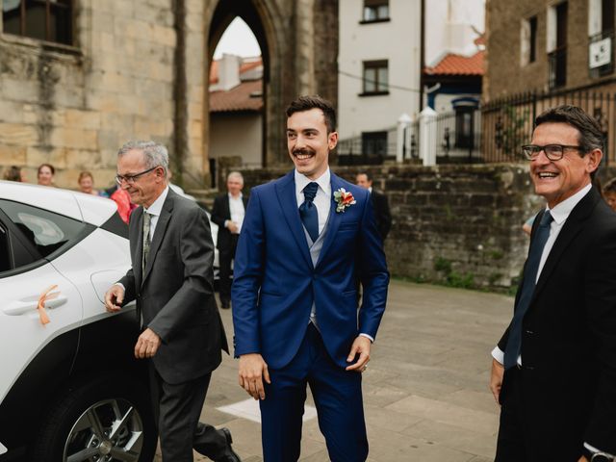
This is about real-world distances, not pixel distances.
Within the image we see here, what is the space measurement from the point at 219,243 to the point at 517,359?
766 centimetres

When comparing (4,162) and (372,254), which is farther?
(4,162)

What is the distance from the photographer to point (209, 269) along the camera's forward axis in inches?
139

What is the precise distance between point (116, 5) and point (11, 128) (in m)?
3.39

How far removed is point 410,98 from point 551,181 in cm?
3457

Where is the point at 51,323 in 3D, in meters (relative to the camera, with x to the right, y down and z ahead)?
(-1.21, 0.44, 3.50)

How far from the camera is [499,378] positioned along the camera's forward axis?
9.59 feet

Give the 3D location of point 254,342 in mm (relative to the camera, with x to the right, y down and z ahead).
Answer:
(-217, 451, 3006)

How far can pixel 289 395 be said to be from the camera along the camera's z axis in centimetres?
308

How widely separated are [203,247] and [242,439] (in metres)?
1.85

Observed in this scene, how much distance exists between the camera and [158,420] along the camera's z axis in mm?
3633

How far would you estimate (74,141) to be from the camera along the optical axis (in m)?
14.1

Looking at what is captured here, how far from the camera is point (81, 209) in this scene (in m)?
3.88

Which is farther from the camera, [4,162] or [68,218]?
[4,162]

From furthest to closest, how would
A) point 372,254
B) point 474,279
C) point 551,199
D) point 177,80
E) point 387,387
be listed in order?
point 177,80 > point 474,279 > point 387,387 > point 372,254 > point 551,199

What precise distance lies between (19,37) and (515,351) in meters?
12.7

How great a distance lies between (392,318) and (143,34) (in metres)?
8.69

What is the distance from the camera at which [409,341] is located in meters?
8.23

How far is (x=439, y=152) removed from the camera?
51.1 feet

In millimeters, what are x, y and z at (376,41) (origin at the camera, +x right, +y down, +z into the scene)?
(3460, -9509, 37281)

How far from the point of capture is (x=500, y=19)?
24.8 m

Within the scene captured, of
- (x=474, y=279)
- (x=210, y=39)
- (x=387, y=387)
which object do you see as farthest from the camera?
(x=210, y=39)

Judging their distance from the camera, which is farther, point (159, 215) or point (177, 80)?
point (177, 80)
